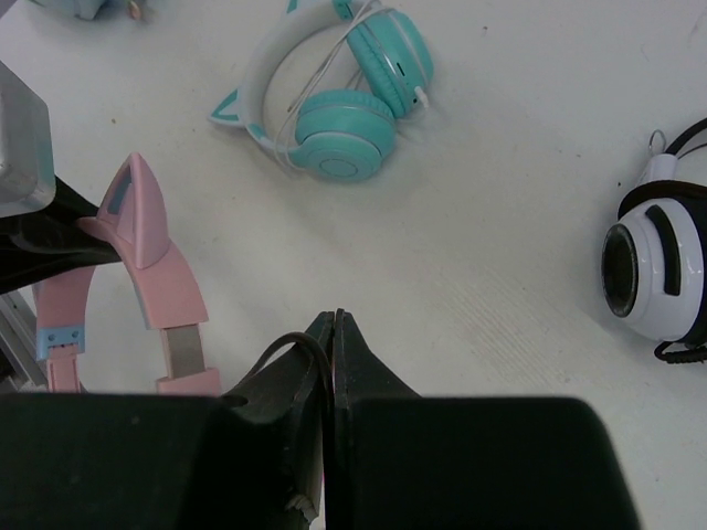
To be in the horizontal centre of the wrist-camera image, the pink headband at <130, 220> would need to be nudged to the right.
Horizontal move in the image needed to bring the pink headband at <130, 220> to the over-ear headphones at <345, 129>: right.
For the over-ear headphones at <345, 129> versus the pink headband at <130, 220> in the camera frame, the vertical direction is up.
